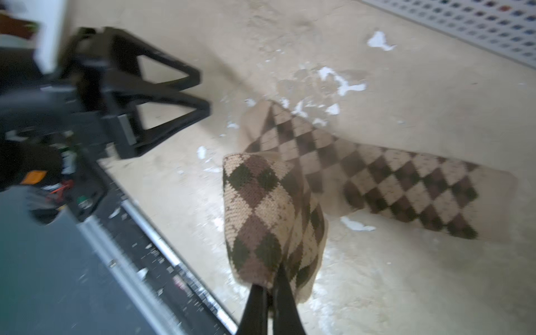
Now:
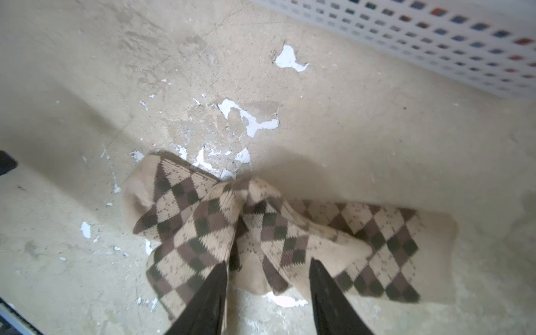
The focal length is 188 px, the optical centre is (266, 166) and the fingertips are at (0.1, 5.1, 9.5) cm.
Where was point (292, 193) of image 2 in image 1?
[371, 140]
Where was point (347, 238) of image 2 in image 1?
[416, 180]
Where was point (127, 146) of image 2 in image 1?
[244, 94]
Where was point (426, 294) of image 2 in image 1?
[483, 233]
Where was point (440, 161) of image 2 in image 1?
[504, 126]
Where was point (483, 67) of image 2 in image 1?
out of view
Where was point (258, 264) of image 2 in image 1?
[337, 191]
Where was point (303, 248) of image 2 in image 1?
[376, 183]
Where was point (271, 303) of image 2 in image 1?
[342, 225]
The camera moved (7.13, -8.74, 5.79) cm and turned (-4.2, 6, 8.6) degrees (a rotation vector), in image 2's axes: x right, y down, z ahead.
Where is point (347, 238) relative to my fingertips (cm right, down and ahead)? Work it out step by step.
Match in image 1: (416, 180)
Lens distortion: small
Without the rotation = (416, 180) rotated by (4.2, -6, -8.6) degrees = (386, 146)
Disparity in y = 146 − 238 = -92 px
Pixels from centre = 146 − 166 = -20 px
Depth = (focal length × move down − pixels from centre × move ahead) / disparity = (188 × (-8.74) − (-20) × 5.79) / (-92) = (-1643.12 − (-115.8)) / (-92) = -1527.32 / (-92) = 16.6 cm
Right of the camera ≈ 7.1 cm
Down from the camera ≈ 5.8 cm
From the fingertips = (right, down, depth) − fingertips = (7.1, 5.8, 16.6) − (0.1, 5.1, 9.5) = (7.0, 0.7, 7.1) cm
Between the fingers? no
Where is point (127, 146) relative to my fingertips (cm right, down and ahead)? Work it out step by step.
Match in image 1: (244, 94)
Lens distortion: small
Without the rotation = (244, 94) rotated by (4.2, -6, -8.6) degrees = (211, 82)
Disparity in x = 211 − 127 = 84 px
Pixels from centre = 211 − 266 = -55 px
Depth = (focal length × move right − pixels from centre × move ahead) / disparity = (188 × 7.13 − (-55) × 5.79) / 84 = (1340.44 − (-318.45)) / 84 = 1658.89 / 84 = 19.7 cm
Right of the camera = (x − centre x) × depth / focal length = (127 − 266) × 19.7 / 188 = -14.6 cm
Down from the camera = (y − centre y) × depth / focal length = (146 − 166) × 19.7 / 188 = -2.1 cm
From the fingertips = (right, down, depth) − fingertips = (-14.6, -2.1, 19.7) − (0.1, 5.1, 9.5) = (-14.7, -7.2, 10.2) cm
Between the fingers? no
